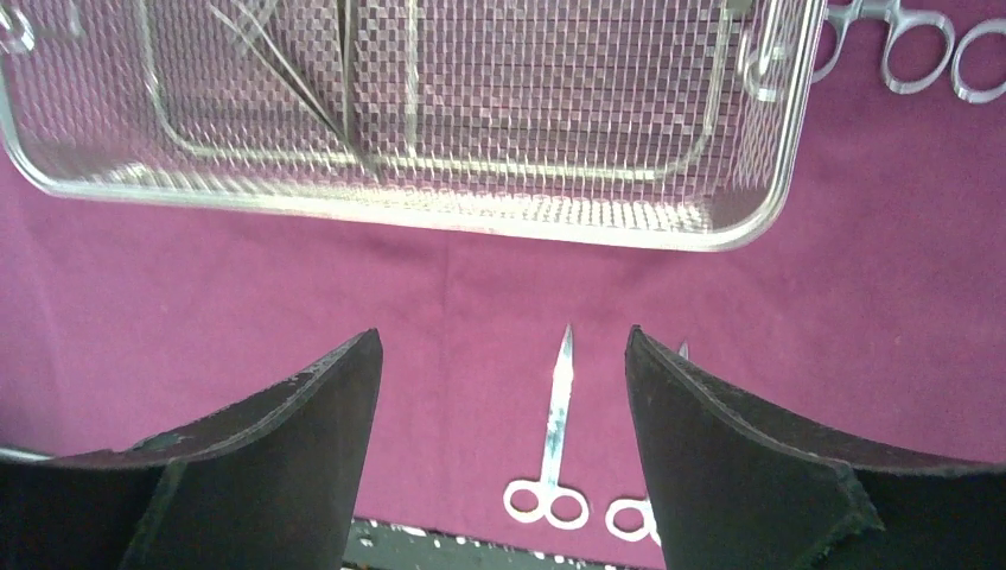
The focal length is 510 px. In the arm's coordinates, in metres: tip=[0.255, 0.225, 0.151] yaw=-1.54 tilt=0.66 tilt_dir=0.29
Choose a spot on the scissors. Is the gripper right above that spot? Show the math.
Scissors: at (546, 489)
Where the gripper would land: (552, 252)
Gap right in the image ≈ -0.001 m
Gap up in the image ≈ -0.153 m
Image right, in the arm's axes = (cos(yaw), sin(yaw)) = (cos(-1.54), sin(-1.54)) = (0.031, -1.000)
Image up, in the arm's axes = (-sin(yaw), cos(yaw)) = (1.000, 0.031)
Move = gap right × image right + gap up × image up = -0.001 × (0.031, -1.000) + (-0.153) × (1.000, 0.031) = (-0.153, -0.004) m
Goal = tip + move = (0.255, 0.225) + (-0.153, -0.004) = (0.102, 0.221) m
Length of the move = √((-0.153)² + (-0.004)²) = 0.153 m
Lined up (within 0.02 m)? 0.153 ≥ 0.02, so no
